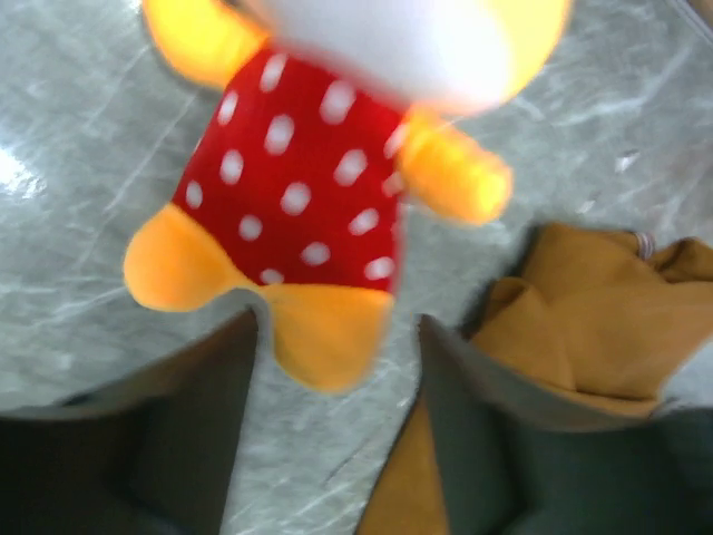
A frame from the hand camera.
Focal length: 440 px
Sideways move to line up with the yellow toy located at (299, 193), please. left by 1.2 cm
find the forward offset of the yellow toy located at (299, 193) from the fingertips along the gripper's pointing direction about 2.7 cm
